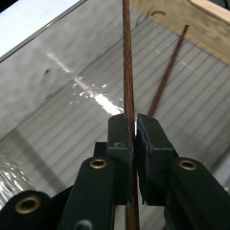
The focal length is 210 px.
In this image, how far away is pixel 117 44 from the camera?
0.241 metres

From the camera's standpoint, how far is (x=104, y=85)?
22.0cm

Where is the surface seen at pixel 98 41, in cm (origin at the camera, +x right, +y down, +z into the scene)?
(-1.8, -7.7, 21.8)

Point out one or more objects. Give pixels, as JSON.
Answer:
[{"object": "brown chopstick", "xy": [128, 57]}]

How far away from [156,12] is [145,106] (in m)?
0.130

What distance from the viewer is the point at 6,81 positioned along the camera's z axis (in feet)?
0.544

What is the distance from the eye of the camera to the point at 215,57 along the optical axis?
0.749 feet

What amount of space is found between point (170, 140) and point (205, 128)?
0.118ft

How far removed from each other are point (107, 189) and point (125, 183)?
0.063ft

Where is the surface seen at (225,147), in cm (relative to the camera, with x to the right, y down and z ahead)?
(10.0, 2.9, 19.0)

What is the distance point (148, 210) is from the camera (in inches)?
6.78

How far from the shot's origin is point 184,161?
7.1 cm

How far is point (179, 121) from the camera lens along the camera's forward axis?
0.202 m

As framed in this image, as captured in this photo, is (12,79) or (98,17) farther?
(98,17)

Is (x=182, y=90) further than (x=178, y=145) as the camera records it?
Yes

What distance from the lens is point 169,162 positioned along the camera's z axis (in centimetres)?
7.2

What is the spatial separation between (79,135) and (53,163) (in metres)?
0.035

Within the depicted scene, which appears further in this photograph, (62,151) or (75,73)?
(75,73)
